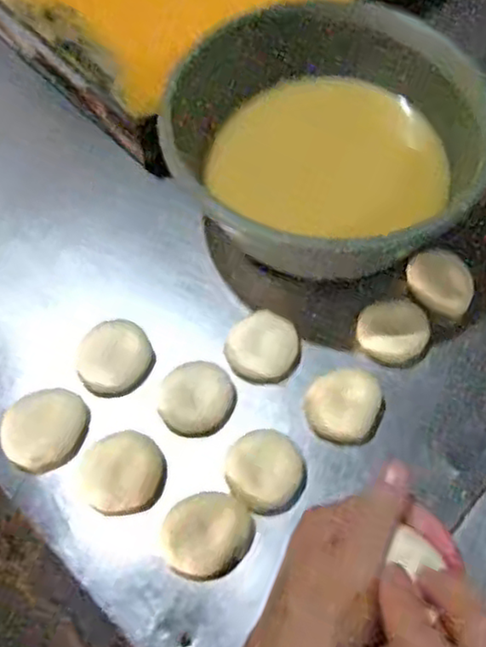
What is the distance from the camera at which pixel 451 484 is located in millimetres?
562

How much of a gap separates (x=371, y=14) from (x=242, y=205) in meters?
0.24

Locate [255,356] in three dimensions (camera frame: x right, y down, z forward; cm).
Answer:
(1.2, 2.7, 59.2)

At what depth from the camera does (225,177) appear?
0.71 m

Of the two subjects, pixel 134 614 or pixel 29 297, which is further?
pixel 29 297

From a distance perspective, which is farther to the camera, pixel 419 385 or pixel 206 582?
pixel 419 385

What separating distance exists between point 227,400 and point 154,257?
17.6 centimetres

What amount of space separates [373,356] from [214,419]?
14.9 centimetres

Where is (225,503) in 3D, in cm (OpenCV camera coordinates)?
(-1.2, 13.8, 54.6)

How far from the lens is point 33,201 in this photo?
712mm

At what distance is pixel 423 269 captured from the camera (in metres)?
0.63

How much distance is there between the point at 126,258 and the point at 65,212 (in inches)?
3.34

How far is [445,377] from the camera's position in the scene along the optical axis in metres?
0.60

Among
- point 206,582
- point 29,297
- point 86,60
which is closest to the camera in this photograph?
point 206,582

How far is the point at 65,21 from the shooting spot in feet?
2.80

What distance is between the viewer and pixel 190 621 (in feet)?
1.72

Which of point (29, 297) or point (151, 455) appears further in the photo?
point (29, 297)

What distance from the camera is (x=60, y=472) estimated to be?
577 mm

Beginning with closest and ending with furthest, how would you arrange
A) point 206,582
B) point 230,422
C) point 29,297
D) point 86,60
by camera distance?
point 206,582
point 230,422
point 29,297
point 86,60

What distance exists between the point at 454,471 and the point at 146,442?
0.26 metres

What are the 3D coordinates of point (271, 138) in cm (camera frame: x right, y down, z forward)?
(3.1, -19.5, 70.3)

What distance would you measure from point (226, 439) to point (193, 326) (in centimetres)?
12.4

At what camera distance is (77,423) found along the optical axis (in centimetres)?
58.9
